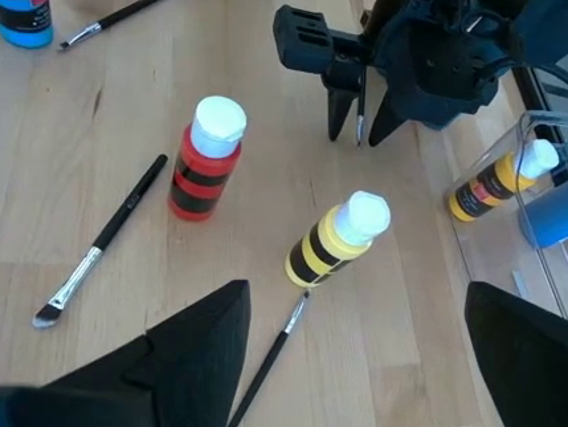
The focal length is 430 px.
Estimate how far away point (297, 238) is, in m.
0.332
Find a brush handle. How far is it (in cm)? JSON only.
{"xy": [117, 222], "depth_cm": 27.5}
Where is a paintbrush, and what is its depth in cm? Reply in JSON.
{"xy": [47, 317], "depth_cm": 23.8}
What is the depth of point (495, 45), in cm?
28.0
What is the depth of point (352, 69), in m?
0.311
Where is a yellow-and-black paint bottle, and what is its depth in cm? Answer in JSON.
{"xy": [340, 236], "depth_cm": 25.3}
